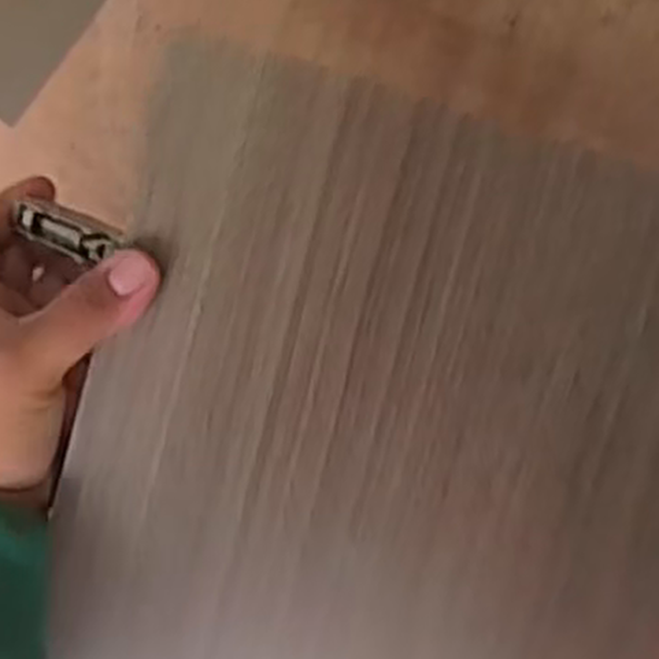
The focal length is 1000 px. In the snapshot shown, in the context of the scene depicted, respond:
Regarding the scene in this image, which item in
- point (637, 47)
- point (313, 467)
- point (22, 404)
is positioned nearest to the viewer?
point (22, 404)

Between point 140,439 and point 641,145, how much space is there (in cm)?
28.8

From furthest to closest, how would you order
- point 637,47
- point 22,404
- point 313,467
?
point 637,47 > point 313,467 > point 22,404

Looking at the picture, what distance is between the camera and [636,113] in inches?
19.83

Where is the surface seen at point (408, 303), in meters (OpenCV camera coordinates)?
(0.032, -0.011, 0.400)

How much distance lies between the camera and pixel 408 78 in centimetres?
51.7

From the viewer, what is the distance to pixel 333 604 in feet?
1.407

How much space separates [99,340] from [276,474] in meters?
0.089

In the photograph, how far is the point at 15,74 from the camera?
54.2cm

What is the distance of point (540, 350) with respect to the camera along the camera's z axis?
1.347 ft

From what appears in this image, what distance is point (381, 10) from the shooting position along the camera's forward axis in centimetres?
51.9

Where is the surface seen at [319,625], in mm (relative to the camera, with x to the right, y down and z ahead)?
(-4, 123, 430)

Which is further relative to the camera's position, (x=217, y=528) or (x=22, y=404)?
(x=217, y=528)

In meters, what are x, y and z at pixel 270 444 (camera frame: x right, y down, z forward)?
(-0.023, 0.046, 0.409)

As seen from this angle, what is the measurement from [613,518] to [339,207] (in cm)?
17.9

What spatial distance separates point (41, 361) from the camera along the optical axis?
369mm

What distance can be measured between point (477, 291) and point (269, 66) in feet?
0.395

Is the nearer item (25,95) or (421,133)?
(421,133)

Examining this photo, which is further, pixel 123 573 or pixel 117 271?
pixel 123 573

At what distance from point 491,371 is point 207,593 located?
147 millimetres

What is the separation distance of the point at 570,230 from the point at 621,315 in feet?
0.142

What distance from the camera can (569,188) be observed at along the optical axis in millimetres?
392

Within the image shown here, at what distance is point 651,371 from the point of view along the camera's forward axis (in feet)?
1.372
